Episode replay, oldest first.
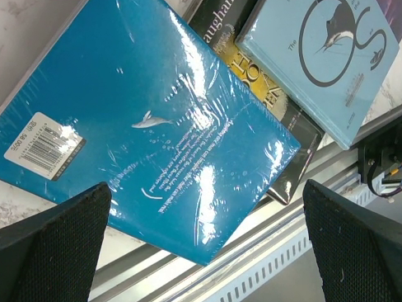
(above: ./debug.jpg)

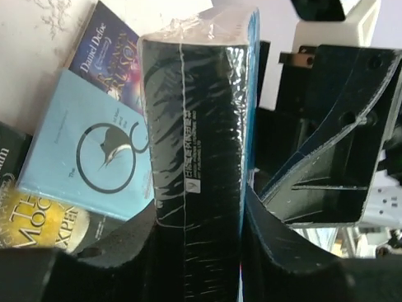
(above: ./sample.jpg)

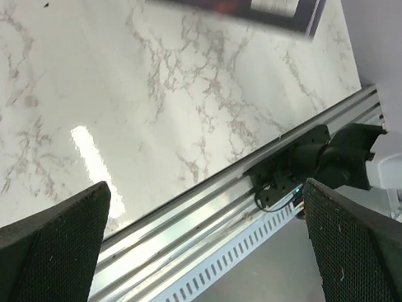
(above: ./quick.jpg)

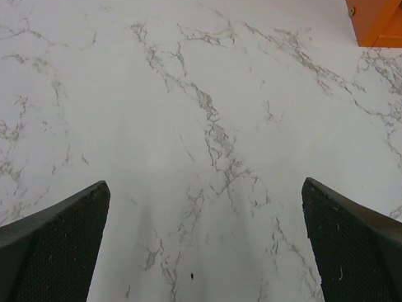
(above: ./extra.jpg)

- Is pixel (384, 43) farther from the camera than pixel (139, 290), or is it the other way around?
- pixel (384, 43)
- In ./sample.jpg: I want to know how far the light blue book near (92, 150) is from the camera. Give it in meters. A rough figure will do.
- 0.40 m
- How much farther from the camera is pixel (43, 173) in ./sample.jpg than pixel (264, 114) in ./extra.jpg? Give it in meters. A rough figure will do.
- 0.10 m
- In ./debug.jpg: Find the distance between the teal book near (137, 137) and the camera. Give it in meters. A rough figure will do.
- 0.23 m
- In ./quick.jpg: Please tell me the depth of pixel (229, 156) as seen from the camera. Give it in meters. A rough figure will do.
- 0.47 m
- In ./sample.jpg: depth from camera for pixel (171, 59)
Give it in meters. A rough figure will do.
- 0.07 m
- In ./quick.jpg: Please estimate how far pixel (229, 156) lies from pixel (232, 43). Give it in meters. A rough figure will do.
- 0.17 m
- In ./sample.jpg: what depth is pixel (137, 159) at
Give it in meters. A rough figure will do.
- 0.46 m
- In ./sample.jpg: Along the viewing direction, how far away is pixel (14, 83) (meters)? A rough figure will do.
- 0.37 m
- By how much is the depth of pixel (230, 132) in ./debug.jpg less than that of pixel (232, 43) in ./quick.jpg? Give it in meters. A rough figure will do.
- 0.22 m
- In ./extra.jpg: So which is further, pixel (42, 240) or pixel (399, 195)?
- pixel (399, 195)
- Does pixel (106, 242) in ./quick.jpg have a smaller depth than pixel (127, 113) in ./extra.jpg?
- no
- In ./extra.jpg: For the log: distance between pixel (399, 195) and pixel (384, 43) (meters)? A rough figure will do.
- 0.14 m
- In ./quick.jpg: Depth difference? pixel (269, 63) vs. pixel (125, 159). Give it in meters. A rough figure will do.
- 0.13 m
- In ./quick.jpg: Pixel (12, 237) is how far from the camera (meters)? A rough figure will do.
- 0.09 m
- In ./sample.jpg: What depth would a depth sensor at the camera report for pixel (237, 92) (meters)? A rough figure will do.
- 0.08 m
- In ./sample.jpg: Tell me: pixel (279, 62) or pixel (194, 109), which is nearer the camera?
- pixel (194, 109)
